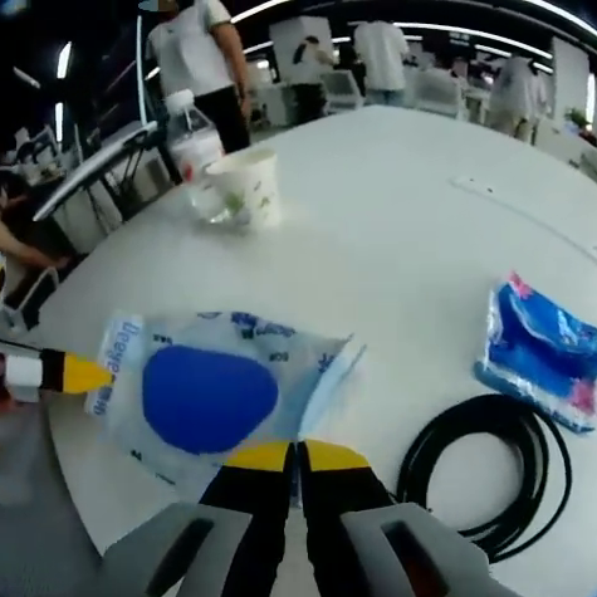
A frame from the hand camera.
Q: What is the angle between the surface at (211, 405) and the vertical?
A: Approx. 89 deg.
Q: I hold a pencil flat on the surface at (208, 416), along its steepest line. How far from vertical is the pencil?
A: Approx. 88 deg.
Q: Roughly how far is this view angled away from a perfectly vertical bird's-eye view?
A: Approx. 42 deg.
